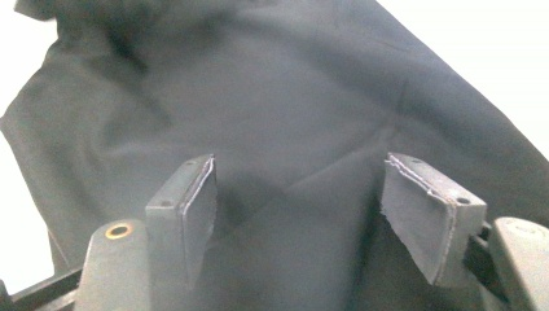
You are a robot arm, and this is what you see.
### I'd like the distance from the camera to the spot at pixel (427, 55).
approximately 13.9 cm

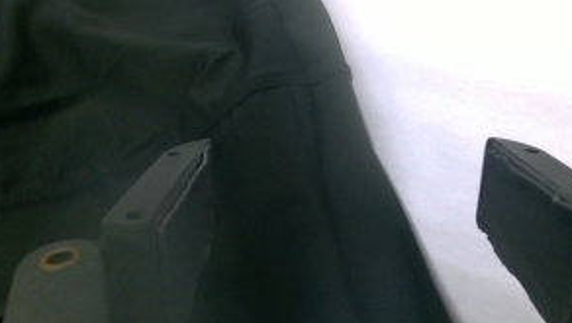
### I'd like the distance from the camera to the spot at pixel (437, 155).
approximately 15.9 cm

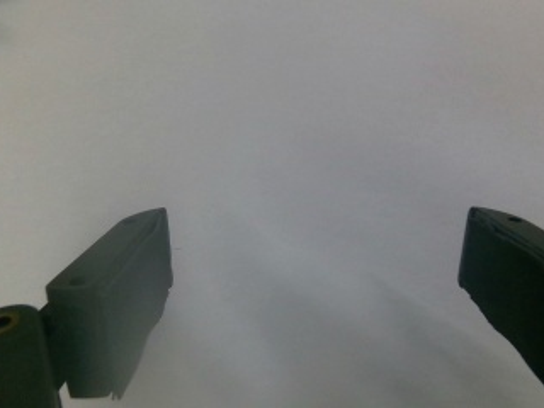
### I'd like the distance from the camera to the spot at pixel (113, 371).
approximately 6.7 cm

